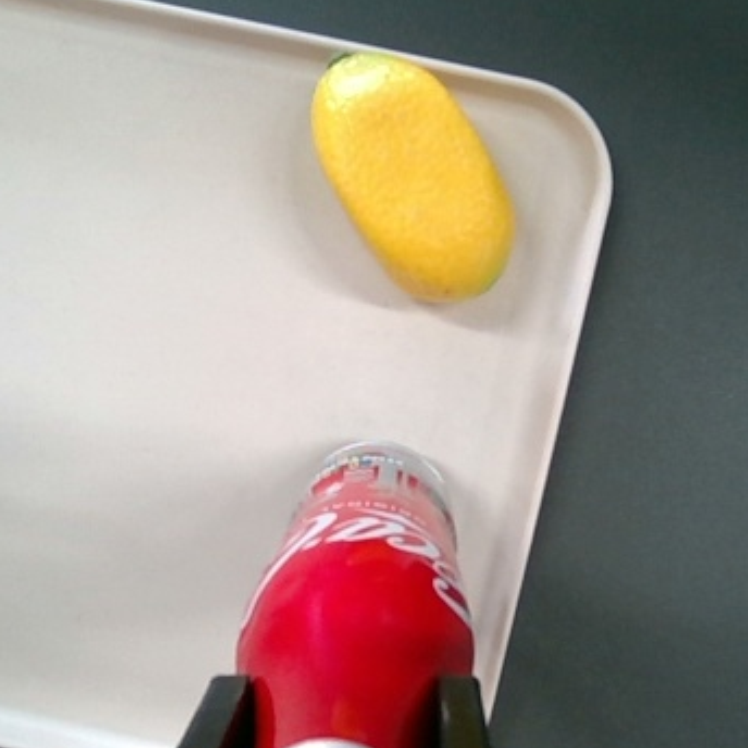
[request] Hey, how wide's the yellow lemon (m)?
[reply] roughly 0.046 m
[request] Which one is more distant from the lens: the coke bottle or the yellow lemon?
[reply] the yellow lemon
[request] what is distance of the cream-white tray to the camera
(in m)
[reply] roughly 0.305 m
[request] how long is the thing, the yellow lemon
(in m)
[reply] roughly 0.088 m
